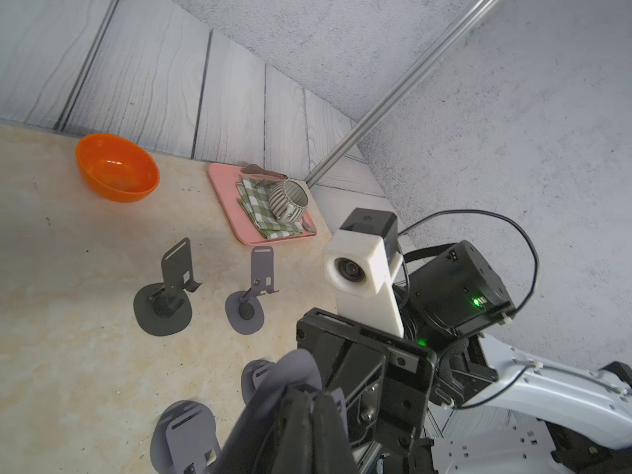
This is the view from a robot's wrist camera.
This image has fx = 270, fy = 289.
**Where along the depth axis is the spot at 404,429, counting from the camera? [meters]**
Roughly 0.171 m from the viewpoint.

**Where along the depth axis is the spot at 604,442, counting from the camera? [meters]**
Roughly 0.290 m from the viewpoint.

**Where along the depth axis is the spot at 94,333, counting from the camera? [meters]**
Roughly 0.326 m from the viewpoint.

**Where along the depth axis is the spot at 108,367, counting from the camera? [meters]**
Roughly 0.320 m from the viewpoint.

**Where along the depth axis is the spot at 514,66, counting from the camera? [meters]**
Roughly 0.652 m from the viewpoint.

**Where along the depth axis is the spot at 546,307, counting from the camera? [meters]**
Roughly 0.626 m from the viewpoint.

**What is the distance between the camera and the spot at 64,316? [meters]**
Somewhere near 0.314 m.

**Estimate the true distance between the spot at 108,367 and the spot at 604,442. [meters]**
0.584 m

